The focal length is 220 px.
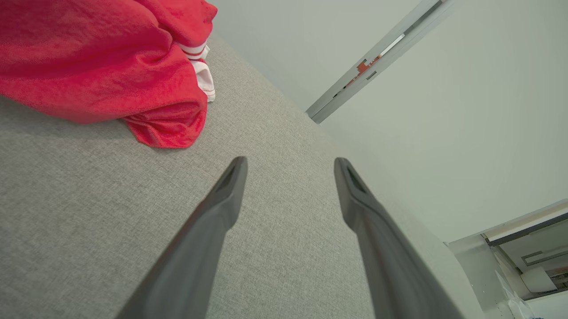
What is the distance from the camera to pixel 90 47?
0.427 ft

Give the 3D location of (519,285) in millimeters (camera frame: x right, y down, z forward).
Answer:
(3171, 1801, 2690)

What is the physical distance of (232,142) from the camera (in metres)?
0.25

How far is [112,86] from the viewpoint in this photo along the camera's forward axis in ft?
0.48

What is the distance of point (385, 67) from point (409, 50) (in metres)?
0.07

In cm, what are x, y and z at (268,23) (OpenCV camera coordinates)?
(-4.4, -38.8, 64.5)

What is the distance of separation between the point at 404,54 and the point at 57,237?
0.79 metres

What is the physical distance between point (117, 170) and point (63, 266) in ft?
0.22

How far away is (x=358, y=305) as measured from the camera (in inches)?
9.21

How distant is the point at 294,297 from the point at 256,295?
0.04 m

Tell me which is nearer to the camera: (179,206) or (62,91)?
(62,91)

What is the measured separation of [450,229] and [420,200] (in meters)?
0.28

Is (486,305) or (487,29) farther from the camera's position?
(486,305)

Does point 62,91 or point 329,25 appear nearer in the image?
point 62,91

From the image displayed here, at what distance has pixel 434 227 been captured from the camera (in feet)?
3.38

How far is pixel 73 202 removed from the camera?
13.4cm

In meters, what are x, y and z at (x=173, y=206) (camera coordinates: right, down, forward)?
(-0.087, 0.043, 0.171)

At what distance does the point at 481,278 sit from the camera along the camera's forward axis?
2147mm

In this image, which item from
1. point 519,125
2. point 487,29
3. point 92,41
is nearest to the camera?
point 92,41

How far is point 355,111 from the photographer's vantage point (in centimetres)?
75.6

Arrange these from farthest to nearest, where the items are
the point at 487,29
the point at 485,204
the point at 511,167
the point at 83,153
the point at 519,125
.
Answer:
the point at 485,204 > the point at 511,167 > the point at 519,125 > the point at 487,29 > the point at 83,153

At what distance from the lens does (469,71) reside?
625 mm

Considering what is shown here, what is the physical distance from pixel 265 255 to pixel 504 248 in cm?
462.2
